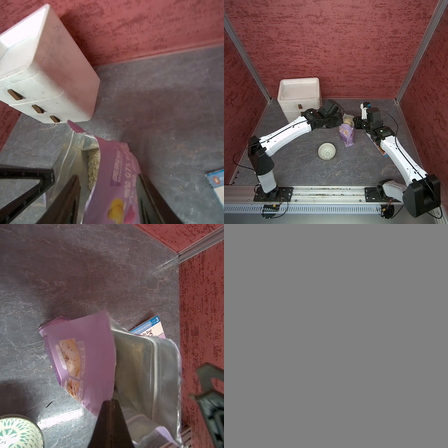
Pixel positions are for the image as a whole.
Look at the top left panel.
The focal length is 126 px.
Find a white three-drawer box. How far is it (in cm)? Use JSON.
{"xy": [46, 77], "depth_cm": 29.8}
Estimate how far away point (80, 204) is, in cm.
15.2
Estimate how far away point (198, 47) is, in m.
0.398
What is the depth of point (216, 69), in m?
0.344
